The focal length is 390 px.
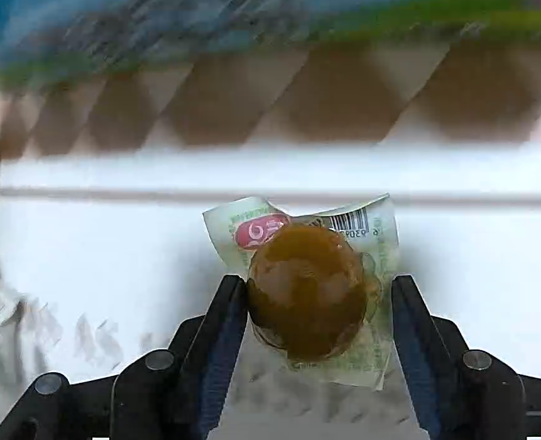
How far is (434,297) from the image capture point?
5.78 inches

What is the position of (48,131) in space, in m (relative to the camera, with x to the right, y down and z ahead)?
(-0.149, -0.054, 0.224)

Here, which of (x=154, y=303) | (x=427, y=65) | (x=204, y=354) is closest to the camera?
(x=204, y=354)

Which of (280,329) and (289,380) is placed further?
(289,380)

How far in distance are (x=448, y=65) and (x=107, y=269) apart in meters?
0.200

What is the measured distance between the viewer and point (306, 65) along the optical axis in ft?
0.525

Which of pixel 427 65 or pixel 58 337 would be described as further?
pixel 58 337

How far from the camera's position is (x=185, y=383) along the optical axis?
0.074 meters

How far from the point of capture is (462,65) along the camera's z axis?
13.6 cm

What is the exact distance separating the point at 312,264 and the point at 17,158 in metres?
0.244

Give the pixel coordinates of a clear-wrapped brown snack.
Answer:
(306, 293)

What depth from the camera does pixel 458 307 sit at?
0.143 metres

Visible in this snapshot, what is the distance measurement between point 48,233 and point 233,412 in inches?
6.33

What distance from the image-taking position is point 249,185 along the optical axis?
172 millimetres

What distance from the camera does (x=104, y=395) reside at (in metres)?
0.073

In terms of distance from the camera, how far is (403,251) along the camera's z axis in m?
0.150

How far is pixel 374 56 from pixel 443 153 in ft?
0.164

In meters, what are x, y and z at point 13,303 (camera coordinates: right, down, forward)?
(-0.200, 0.069, 0.250)
